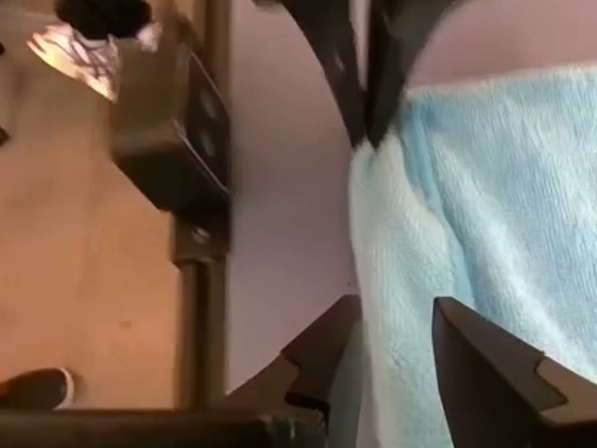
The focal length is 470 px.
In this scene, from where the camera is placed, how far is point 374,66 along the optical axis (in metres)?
0.160

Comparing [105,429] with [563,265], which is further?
[563,265]

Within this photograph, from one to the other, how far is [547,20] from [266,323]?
201mm

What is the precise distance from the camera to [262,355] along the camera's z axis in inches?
7.21

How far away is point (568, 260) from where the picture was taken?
16.8cm

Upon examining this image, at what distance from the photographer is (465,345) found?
0.256ft

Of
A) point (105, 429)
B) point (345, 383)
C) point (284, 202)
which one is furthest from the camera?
point (284, 202)

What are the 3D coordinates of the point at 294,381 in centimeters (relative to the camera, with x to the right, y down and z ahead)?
(0.0, 2.2, 6.5)

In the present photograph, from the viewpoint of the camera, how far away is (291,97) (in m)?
0.246

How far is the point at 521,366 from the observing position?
0.218 feet

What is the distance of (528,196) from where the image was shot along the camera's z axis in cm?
18.0

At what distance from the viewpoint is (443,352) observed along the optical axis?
3.57 inches

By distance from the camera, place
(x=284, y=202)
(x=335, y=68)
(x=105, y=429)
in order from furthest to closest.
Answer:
(x=284, y=202)
(x=335, y=68)
(x=105, y=429)

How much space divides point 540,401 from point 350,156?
0.172 m

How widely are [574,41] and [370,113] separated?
125 millimetres

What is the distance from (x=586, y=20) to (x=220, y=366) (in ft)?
0.777

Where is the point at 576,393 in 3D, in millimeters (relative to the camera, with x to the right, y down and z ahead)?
(37, 23, 58)

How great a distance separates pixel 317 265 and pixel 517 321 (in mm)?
82

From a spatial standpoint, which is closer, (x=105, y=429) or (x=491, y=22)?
(x=105, y=429)

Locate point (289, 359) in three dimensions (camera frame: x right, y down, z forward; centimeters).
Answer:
(-0.1, 2.1, 7.2)

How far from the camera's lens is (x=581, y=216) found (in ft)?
0.565

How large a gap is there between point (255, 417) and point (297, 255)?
0.543 ft

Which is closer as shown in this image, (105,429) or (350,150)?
(105,429)
